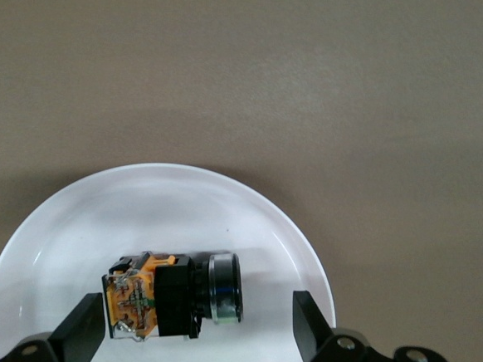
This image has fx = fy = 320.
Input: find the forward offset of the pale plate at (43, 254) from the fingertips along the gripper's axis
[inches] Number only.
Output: 0.6
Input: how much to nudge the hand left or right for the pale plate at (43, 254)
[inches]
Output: 3.4 left
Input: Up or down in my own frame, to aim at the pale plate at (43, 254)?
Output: up
